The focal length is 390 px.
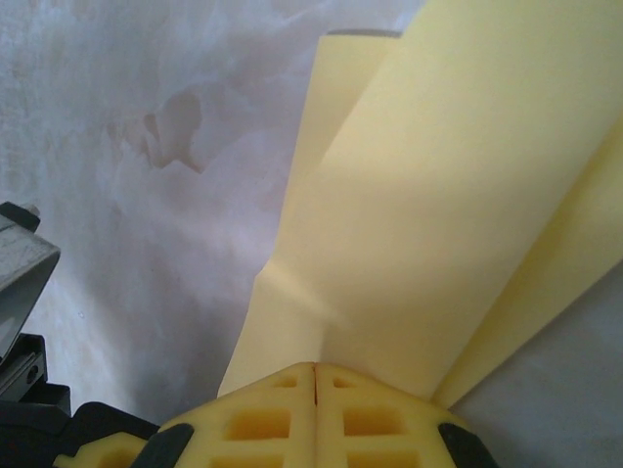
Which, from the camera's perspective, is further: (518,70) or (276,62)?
(276,62)

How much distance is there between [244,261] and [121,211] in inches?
3.39

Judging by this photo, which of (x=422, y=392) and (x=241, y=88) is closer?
(x=422, y=392)

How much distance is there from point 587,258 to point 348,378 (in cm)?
4.9

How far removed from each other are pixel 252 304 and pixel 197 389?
0.158 ft

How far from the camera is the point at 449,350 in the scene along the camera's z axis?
7.5cm

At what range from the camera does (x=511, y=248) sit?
0.068m

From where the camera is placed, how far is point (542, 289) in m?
0.064

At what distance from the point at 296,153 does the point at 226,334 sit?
0.203ft

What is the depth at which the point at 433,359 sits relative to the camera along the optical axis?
0.077 m

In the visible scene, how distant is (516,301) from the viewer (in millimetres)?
67

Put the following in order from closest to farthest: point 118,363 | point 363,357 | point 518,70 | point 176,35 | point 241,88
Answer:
1. point 518,70
2. point 363,357
3. point 241,88
4. point 176,35
5. point 118,363

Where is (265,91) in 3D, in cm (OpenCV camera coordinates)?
(-1.3, -3.9, 10.6)

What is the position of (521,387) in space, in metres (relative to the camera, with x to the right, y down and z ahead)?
(0.037, 0.027, 0.066)

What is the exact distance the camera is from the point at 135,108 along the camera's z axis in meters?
0.158

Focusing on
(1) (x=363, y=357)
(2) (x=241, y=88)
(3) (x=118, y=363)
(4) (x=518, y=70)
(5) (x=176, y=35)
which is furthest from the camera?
(3) (x=118, y=363)

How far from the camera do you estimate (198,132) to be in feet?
0.422

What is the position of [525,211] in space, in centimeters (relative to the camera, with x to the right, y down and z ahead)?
(3.7, -0.4, 6.6)

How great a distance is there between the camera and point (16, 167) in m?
0.289

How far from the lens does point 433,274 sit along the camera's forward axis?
76 mm

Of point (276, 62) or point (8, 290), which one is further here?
point (276, 62)

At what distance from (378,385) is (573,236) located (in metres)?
0.045

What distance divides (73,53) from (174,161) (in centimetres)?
12.0
